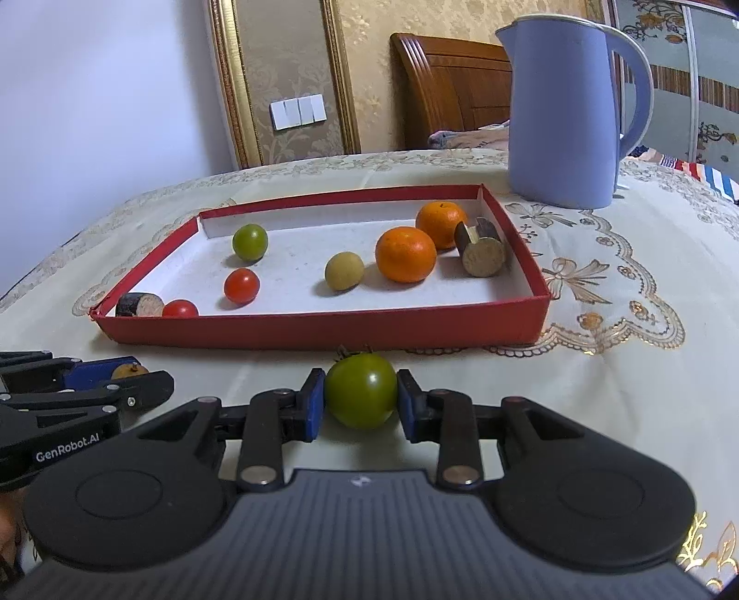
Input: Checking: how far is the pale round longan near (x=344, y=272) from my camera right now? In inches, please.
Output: 9.4 inches.
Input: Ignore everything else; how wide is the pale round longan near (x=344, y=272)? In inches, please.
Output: About 1.1 inches.
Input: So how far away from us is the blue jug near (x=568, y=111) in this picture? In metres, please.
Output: The depth is 0.289 metres.
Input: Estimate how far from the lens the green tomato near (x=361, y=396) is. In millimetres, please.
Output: That's 125 millimetres.
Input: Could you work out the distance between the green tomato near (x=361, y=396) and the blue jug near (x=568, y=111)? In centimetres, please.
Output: 36.9 centimetres
